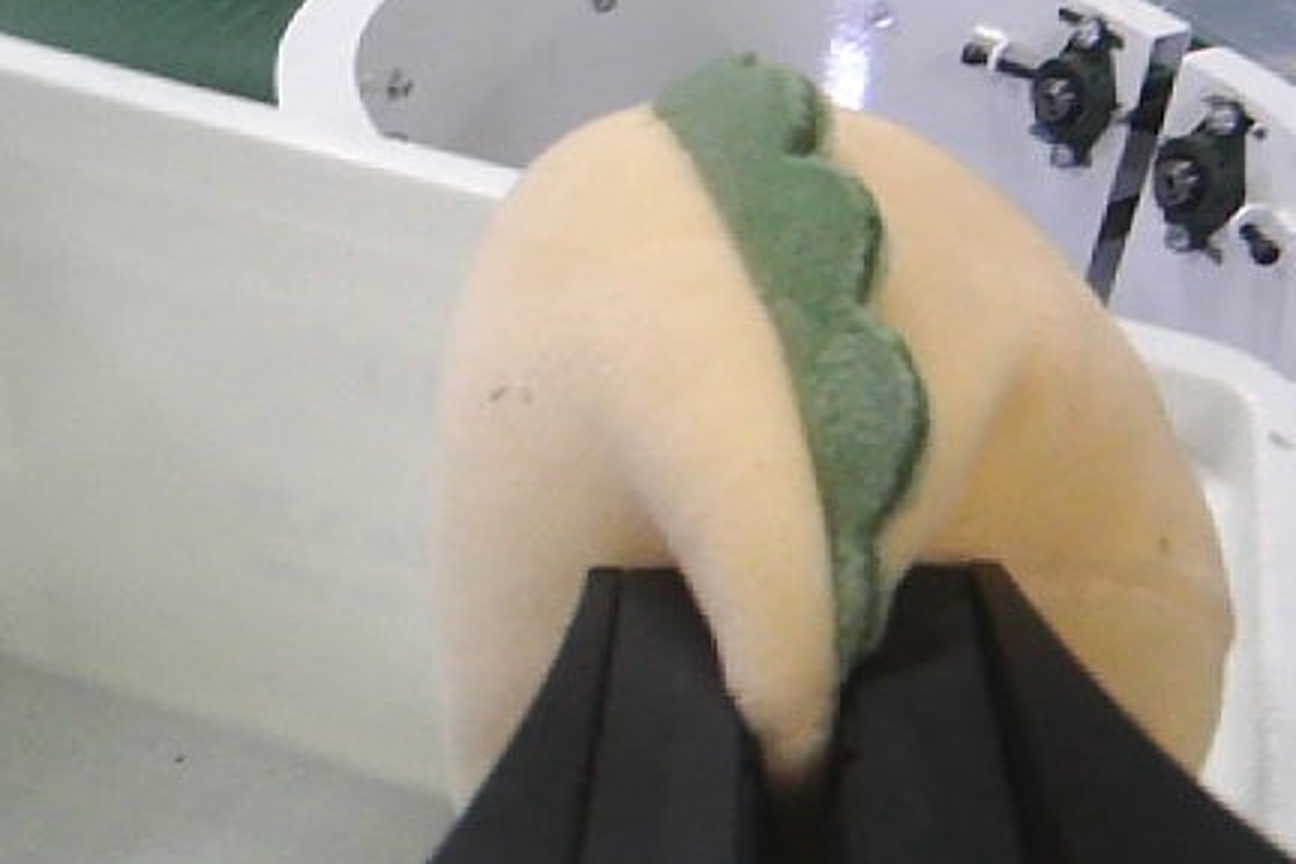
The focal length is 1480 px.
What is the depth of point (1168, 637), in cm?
13.5
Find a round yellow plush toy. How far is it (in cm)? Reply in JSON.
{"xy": [769, 355], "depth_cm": 11.0}
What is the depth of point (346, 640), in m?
0.439
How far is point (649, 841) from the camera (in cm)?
8.2
